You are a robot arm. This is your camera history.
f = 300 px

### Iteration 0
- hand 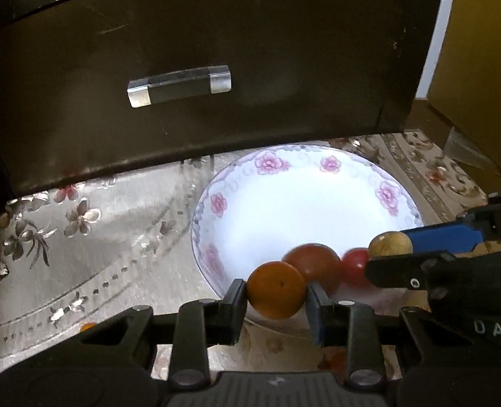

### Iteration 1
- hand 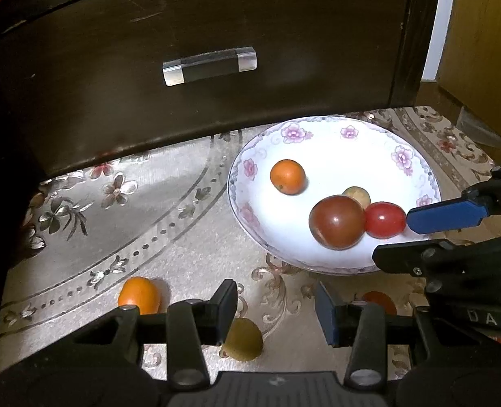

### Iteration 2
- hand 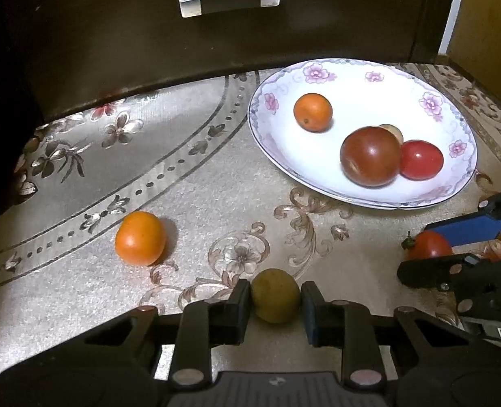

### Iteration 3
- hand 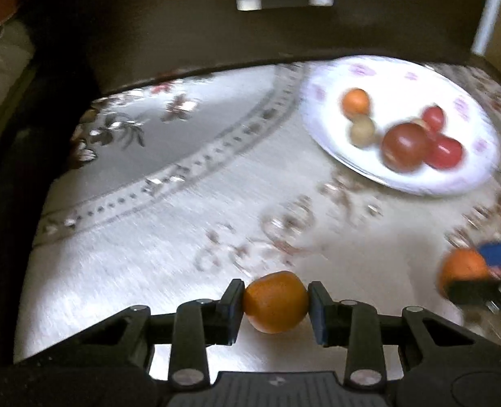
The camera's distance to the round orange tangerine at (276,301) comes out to 12.7 cm.
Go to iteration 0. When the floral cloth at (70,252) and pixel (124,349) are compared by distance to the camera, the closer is pixel (124,349).
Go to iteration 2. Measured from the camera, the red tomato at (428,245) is 15.0 cm away.
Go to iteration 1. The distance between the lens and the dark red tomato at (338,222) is 20.4 cm.
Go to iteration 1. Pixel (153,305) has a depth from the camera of 19.7 cm.
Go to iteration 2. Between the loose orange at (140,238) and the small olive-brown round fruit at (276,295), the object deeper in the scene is the loose orange.
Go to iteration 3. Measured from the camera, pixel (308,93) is 25.1 cm away.
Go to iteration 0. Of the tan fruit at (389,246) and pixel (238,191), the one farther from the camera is pixel (238,191).
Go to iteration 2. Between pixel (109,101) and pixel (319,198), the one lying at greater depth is pixel (109,101).
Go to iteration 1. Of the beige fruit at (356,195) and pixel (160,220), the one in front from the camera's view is the beige fruit at (356,195).
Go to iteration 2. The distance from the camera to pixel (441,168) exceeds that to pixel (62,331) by 3.8 cm.
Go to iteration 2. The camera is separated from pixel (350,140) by 18.3 cm.
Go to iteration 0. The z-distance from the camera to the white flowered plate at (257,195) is 26.8 cm.
